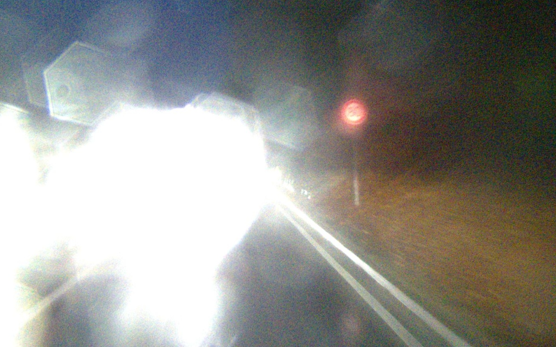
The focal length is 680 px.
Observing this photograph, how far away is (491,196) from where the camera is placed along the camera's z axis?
36.2ft

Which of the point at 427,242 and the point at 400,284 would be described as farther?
the point at 427,242

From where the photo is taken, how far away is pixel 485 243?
30.1ft

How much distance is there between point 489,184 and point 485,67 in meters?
6.72

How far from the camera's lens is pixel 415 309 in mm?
6993

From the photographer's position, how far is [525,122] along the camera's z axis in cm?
1337

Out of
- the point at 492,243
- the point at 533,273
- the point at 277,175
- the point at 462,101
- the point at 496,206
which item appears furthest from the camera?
the point at 277,175

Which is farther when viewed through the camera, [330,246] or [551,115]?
[551,115]

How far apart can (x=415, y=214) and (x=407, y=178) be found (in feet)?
13.7

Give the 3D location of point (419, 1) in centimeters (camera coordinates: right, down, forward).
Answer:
(494, -572, 2377)

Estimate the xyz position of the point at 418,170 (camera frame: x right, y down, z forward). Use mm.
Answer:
(3401, -76, 16660)

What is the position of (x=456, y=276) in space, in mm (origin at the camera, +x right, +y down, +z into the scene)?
(2134, 1167, 8257)

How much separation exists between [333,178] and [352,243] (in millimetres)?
10299

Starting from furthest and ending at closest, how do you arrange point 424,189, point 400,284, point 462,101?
point 462,101, point 424,189, point 400,284

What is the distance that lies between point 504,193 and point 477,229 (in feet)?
3.33

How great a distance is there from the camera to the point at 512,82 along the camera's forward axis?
55.2 ft

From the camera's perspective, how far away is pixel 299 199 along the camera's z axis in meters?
22.3

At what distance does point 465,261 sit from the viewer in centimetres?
870

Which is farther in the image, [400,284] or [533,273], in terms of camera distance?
[400,284]

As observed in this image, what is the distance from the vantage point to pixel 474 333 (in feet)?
19.4

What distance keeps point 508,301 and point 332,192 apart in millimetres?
14132

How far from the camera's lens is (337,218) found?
1606 centimetres

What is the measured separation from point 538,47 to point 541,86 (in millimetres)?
2494
